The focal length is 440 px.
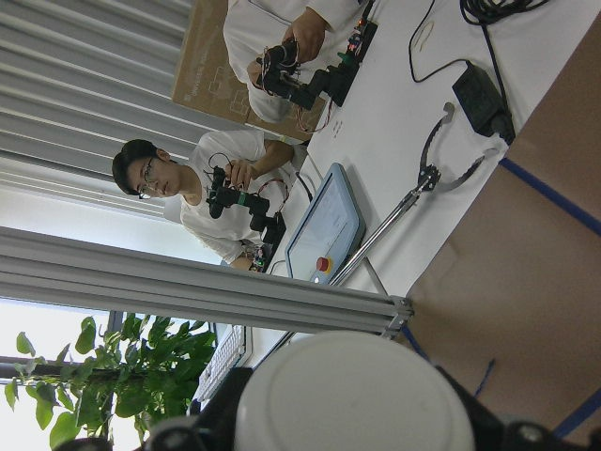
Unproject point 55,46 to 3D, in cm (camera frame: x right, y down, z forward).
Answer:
(-164.3, -119.4, 289.7)

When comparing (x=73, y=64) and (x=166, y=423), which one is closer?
(x=166, y=423)

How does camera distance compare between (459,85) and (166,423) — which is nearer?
(166,423)

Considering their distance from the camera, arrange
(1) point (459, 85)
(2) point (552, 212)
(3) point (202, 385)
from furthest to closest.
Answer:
(3) point (202, 385) → (1) point (459, 85) → (2) point (552, 212)

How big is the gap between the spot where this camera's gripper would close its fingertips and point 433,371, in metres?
0.046

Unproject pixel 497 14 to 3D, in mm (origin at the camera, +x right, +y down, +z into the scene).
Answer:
(289, -313, 646)

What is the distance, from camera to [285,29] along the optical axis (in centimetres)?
130.7

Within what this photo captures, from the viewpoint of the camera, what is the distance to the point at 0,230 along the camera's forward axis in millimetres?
395

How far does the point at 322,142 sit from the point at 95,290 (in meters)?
0.793

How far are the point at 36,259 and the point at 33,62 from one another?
3165mm

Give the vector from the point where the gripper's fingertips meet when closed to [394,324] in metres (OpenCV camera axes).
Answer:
(0.109, 0.072, 0.410)

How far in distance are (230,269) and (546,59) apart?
18.98 inches

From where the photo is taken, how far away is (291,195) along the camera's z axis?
1.228 meters

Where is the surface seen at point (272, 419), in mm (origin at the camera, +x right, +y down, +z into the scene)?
(-8, 50, 112)

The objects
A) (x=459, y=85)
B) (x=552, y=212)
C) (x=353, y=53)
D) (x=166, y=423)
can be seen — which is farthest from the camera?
(x=353, y=53)

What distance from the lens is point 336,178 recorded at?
940 mm

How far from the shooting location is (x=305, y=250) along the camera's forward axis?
1020 millimetres

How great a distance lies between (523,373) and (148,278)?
38.1 centimetres

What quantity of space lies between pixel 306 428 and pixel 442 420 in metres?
0.034

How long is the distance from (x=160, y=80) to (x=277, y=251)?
239.1 cm

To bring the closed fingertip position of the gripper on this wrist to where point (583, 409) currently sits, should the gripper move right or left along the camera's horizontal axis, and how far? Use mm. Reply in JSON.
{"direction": "right", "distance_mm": 226}

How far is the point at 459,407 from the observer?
0.379 feet

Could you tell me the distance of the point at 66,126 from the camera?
10.328 feet

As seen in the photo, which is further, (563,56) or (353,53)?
(353,53)

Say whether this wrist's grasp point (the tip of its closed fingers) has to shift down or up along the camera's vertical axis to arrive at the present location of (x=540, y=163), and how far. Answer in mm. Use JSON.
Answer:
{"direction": "up", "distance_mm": 122}

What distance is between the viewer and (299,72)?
1.200 metres

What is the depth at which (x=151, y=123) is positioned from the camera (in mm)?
3271
